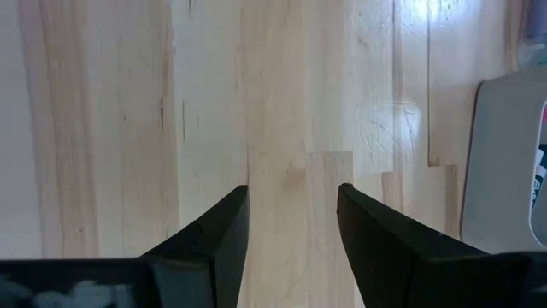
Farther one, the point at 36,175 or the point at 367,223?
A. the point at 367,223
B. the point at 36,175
B
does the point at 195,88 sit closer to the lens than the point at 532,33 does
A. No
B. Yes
B
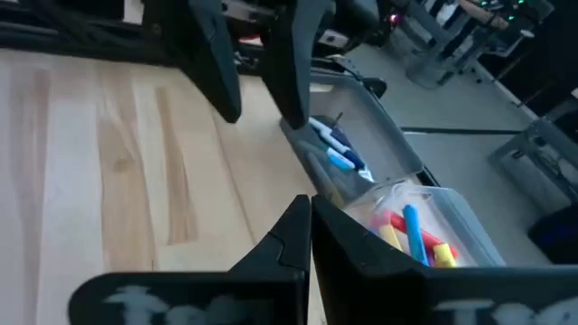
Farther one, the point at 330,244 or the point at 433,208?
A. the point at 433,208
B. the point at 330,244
A
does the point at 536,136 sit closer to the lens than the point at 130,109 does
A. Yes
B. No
B
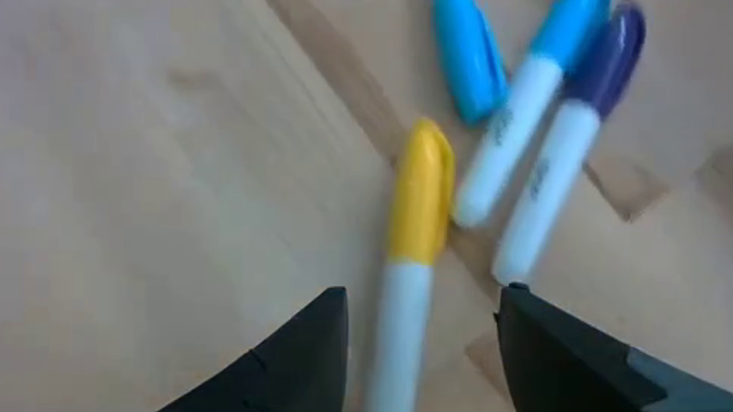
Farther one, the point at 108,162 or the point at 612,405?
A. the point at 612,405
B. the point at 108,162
B
